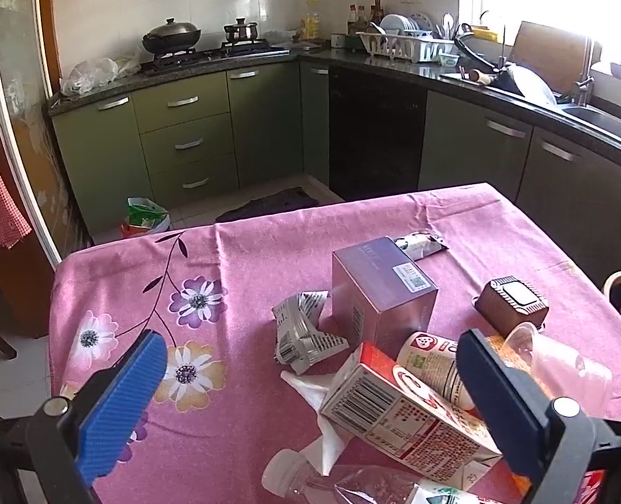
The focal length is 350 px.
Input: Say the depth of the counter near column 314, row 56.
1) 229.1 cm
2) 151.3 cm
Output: 2)
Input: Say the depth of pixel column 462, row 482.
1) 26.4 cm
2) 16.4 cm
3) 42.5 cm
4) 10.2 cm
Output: 2)
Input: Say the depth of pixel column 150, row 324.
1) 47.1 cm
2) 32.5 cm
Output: 2)
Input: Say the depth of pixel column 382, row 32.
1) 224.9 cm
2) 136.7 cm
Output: 2)
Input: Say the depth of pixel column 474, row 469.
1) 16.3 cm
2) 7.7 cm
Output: 1)
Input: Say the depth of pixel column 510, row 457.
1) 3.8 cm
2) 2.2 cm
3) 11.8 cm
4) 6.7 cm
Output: 4)
